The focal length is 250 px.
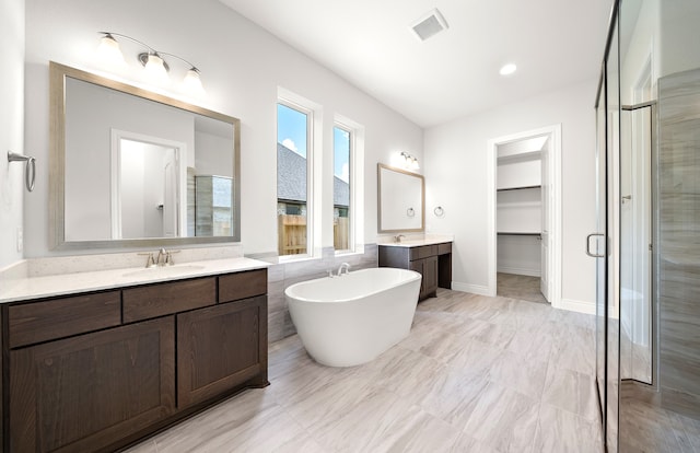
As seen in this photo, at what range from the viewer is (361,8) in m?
2.07

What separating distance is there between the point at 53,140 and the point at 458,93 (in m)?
3.94

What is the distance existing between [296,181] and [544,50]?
287 centimetres

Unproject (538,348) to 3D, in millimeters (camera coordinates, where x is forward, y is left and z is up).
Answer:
(2268, -1682, -1087)

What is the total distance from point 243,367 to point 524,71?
13.2 ft

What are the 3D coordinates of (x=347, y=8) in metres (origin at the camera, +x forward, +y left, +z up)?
(2.07, 0.02, 1.78)

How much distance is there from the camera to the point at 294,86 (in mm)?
2592

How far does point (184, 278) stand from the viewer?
1.39m

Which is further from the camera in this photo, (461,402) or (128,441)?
(461,402)

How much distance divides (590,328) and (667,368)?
1.65 meters

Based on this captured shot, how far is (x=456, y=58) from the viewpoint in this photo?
8.86 feet

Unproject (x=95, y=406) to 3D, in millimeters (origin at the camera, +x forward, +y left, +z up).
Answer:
(1141, 1141, -807)

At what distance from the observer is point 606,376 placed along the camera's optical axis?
1.36m

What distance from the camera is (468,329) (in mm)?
2668

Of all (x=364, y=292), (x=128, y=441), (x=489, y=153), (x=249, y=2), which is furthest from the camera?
(x=489, y=153)

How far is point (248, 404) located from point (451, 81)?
3.79m

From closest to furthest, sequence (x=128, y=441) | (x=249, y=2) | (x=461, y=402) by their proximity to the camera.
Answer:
(x=128, y=441) < (x=461, y=402) < (x=249, y=2)

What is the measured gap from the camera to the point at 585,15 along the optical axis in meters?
2.14

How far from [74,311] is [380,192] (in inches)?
123

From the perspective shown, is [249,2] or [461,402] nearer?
[461,402]

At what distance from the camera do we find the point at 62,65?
4.69ft

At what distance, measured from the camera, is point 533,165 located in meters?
5.01

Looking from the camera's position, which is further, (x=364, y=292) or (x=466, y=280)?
(x=466, y=280)
